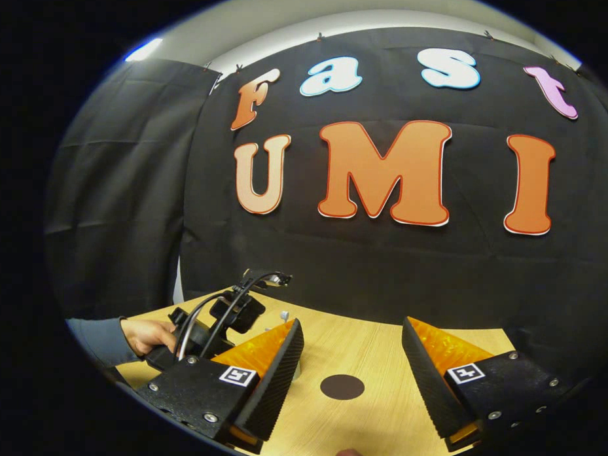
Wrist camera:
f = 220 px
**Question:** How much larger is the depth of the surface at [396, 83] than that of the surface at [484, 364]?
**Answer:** 14.9 inches

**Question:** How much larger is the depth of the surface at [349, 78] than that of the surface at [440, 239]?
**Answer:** 2.9 inches

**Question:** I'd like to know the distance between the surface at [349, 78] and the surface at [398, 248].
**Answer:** 25.0 inches

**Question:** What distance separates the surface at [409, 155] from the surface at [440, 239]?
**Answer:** 10.1 inches

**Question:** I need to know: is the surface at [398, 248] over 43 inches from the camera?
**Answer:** no

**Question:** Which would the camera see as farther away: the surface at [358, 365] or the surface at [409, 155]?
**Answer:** the surface at [409, 155]

